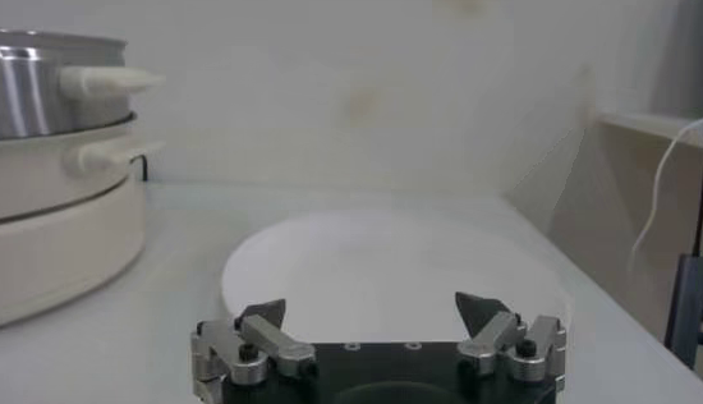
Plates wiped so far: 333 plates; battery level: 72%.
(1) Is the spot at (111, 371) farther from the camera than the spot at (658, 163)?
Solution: No.
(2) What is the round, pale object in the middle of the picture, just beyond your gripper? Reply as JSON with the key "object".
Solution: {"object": "white plate"}
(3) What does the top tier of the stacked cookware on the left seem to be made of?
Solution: It seems to be made of shiny metal, probably stainless steel.
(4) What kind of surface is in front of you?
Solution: A white tabletop against a wall
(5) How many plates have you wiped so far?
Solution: I have wiped 333 plates so far.
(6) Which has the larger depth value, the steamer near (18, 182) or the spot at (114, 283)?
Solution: The spot at (114, 283).
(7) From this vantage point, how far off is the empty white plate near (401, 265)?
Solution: Estimated at 458 mm.
